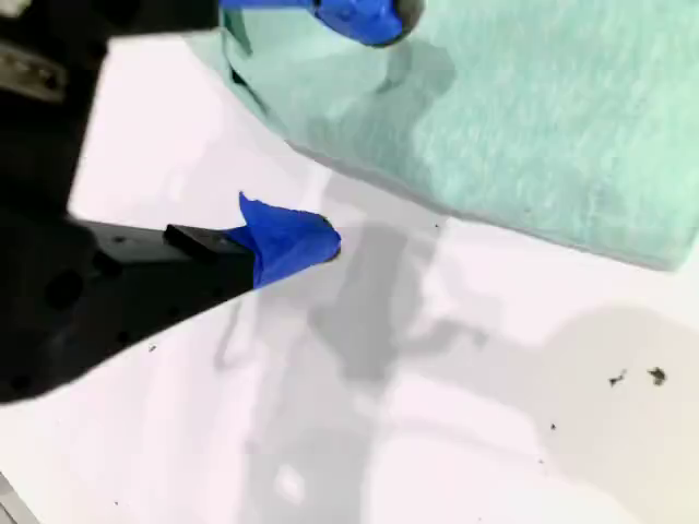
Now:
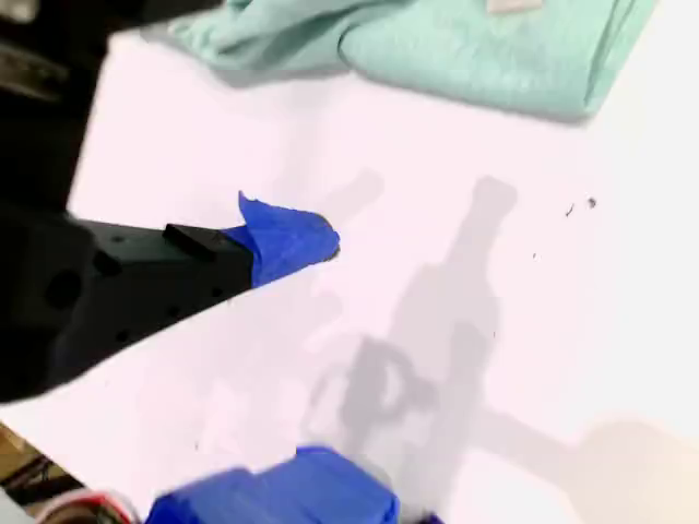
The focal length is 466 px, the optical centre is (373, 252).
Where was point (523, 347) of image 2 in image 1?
out of view
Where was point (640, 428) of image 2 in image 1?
out of view
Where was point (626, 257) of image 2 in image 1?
out of view
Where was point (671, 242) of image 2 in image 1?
out of view
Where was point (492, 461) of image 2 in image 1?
out of view
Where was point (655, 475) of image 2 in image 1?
out of view
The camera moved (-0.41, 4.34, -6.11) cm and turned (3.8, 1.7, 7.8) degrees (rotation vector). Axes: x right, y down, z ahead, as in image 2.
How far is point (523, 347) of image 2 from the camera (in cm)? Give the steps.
Same point in image 1: out of view, so can't triangulate
Depth by eye ≈ 17.4 cm
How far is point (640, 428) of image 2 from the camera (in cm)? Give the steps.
Same point in image 1: out of view, so can't triangulate
Depth by eye ≈ 15.3 cm
